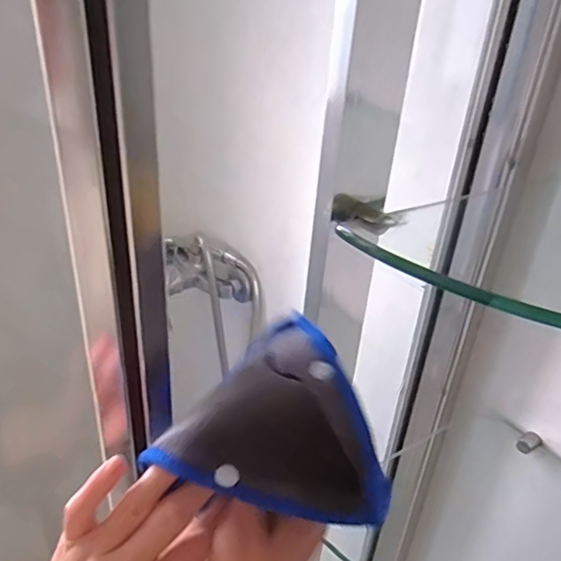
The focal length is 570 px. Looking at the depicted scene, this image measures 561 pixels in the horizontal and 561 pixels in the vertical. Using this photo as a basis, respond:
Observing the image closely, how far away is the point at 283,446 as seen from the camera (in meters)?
0.297

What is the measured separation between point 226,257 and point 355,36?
64.0 centimetres

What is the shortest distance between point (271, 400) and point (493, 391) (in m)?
0.357

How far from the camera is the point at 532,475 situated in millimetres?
554

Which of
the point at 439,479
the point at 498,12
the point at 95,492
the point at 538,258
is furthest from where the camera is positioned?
the point at 439,479

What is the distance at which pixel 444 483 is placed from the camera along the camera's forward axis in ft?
2.141

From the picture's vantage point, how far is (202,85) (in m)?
0.937

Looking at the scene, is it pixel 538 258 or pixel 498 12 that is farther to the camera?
pixel 538 258

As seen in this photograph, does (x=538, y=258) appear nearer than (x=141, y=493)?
No

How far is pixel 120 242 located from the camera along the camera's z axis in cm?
30.4

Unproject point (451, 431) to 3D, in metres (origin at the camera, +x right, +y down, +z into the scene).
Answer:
(0.194, 0.172, 0.627)

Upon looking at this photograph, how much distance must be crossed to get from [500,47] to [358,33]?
0.636ft

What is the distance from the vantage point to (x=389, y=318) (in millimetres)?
676

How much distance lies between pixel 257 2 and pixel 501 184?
57.3cm

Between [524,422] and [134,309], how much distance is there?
16.42 inches

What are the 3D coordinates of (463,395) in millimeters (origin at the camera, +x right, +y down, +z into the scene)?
(199, 126, 606)

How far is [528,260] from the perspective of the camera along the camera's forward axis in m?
0.507

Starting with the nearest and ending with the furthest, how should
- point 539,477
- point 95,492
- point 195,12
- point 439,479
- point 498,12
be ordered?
point 95,492, point 498,12, point 539,477, point 439,479, point 195,12

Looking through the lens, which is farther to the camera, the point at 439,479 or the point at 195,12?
the point at 195,12

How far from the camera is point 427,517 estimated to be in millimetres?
695

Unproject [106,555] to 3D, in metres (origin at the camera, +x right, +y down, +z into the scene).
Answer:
(-0.091, 0.144, 0.286)

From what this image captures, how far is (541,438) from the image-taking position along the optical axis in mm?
540

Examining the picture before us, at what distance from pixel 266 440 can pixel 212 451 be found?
0.030m
